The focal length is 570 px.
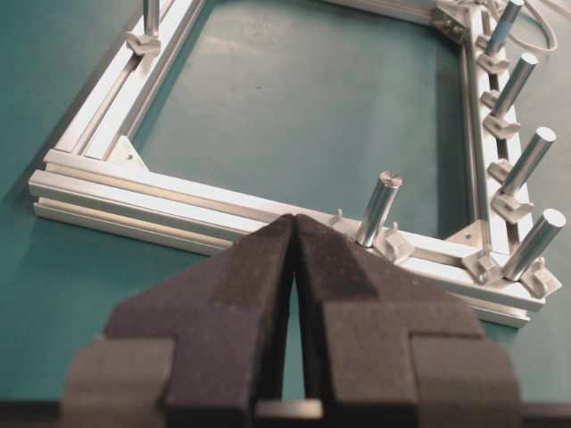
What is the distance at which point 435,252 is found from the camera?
339 mm

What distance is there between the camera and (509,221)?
0.365 metres

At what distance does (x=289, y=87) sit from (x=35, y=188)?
0.737 ft

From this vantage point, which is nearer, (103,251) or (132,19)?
(103,251)

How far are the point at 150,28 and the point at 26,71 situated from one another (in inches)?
3.94

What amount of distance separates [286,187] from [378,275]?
0.298 metres

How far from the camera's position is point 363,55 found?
0.518 metres

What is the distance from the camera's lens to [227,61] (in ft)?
1.577

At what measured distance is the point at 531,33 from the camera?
1.956 feet

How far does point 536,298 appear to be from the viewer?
0.327m

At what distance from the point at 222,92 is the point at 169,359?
397 mm

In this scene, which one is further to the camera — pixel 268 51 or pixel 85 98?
pixel 268 51

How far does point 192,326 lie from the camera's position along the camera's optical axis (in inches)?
3.03

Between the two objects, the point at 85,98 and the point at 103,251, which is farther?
the point at 85,98

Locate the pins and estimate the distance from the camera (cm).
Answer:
(526,160), 35.5 cm

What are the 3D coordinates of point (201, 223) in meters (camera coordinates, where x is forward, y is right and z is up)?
(0.328, -0.043, -0.007)

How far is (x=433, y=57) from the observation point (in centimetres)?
53.5

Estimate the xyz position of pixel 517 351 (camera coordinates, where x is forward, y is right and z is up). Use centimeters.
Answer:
(33.4, 14.3, -8.4)
